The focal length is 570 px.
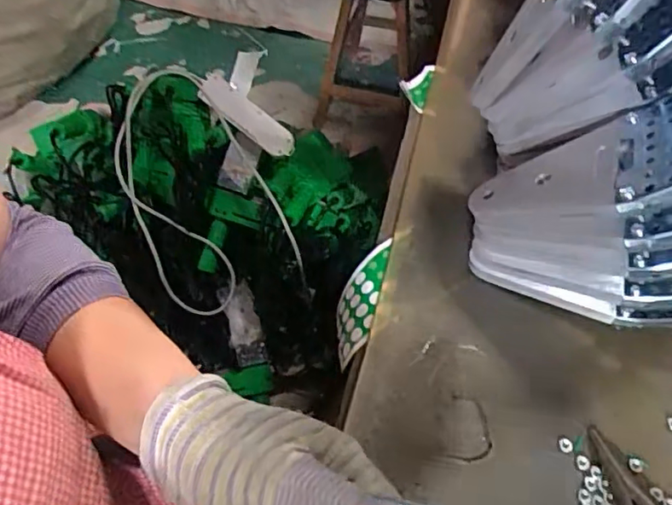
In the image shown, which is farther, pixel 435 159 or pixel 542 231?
pixel 435 159

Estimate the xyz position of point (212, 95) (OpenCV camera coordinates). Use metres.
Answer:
(-0.214, -0.273, 0.987)

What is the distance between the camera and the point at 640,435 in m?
0.333

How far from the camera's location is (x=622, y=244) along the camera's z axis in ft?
1.001

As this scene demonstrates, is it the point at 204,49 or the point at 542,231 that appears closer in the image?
the point at 542,231

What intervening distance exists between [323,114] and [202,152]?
72.0cm

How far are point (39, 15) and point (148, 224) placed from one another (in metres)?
0.712

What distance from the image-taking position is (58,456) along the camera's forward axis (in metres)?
0.272

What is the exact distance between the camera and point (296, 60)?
1.648m

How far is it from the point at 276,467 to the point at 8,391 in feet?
0.435

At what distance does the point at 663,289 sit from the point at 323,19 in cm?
159.5

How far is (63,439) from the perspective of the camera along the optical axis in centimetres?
28.0

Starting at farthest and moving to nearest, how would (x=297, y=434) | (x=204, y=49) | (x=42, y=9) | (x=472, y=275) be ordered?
(x=204, y=49), (x=42, y=9), (x=472, y=275), (x=297, y=434)

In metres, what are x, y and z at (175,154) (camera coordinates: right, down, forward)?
(-0.271, -0.165, 0.960)

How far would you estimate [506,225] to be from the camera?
34.8cm

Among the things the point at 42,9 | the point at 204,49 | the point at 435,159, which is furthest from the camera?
the point at 204,49

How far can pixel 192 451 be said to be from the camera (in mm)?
246

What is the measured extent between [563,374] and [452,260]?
0.336 feet

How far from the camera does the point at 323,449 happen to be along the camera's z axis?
0.251 metres

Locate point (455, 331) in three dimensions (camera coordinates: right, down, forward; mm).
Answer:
(78, 51, 369)

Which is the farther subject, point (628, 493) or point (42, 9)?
point (42, 9)

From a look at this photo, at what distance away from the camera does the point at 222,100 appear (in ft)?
3.241

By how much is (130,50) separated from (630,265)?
1.639 meters
